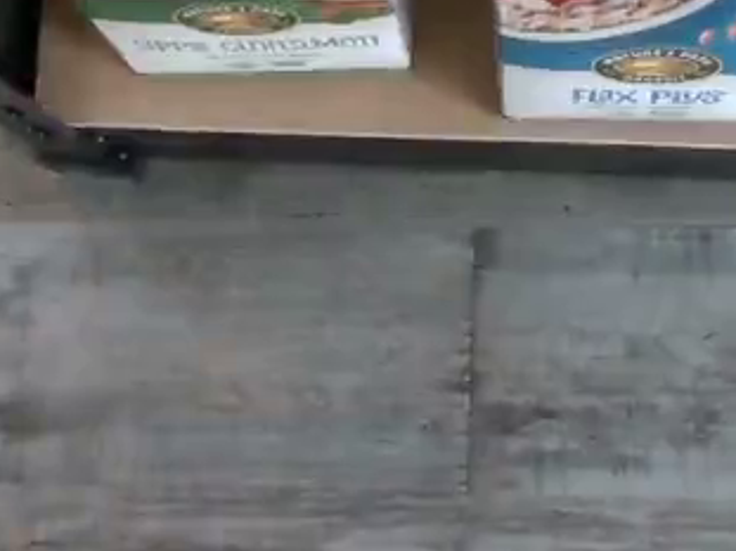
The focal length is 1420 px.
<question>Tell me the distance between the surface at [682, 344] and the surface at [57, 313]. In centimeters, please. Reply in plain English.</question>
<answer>From the surface at [682, 344] to the surface at [57, 313] it is 31.4 centimeters.</answer>
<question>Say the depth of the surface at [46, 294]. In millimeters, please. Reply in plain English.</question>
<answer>The estimated depth of the surface at [46, 294] from the camera is 736 millimeters.</answer>
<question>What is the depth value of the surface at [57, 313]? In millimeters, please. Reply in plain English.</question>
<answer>The camera sees the surface at [57, 313] at a depth of 734 millimeters.</answer>
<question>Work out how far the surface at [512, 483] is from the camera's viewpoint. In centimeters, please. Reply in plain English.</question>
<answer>From the lens, the surface at [512, 483] is about 69.2 centimeters away.</answer>
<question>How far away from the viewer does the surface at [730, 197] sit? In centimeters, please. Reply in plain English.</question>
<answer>Measured from the camera, the surface at [730, 197] is 69.6 centimeters away.</answer>
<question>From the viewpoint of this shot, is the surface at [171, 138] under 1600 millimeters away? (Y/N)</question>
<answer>Y.</answer>
